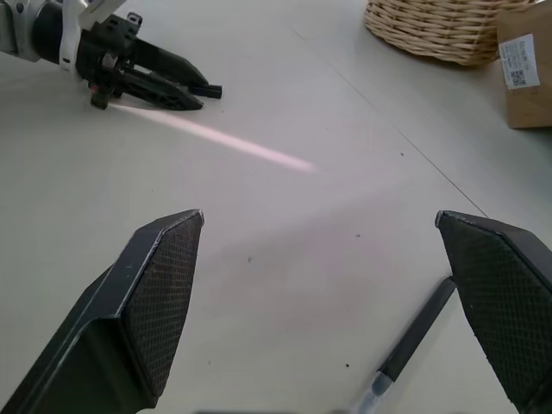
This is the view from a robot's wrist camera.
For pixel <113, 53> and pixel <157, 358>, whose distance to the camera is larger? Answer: Pixel <113, 53>
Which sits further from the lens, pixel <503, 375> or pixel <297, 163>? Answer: Pixel <297, 163>
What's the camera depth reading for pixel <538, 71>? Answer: Approximately 33.3 cm
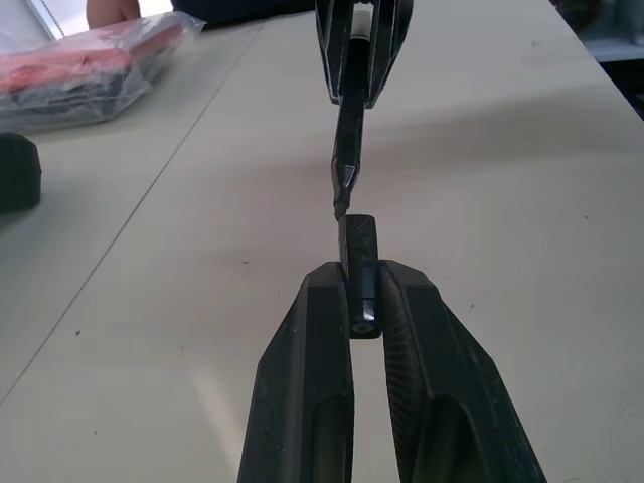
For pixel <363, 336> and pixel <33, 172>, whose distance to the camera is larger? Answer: Pixel <33, 172>
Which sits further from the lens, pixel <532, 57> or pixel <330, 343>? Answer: Pixel <532, 57>
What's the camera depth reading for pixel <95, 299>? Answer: Approximately 26.3 cm
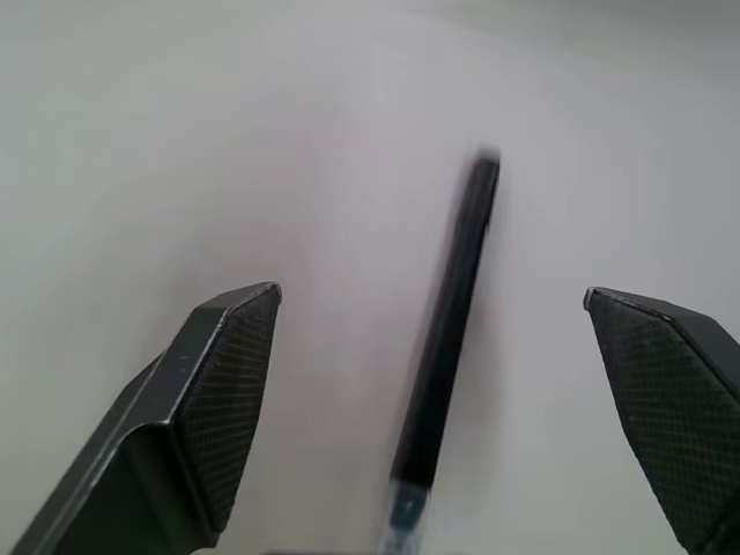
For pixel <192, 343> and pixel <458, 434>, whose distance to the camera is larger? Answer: Pixel <458, 434>
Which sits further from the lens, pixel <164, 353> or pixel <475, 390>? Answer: Pixel <475, 390>
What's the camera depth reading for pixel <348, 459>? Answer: Approximately 12.1 cm
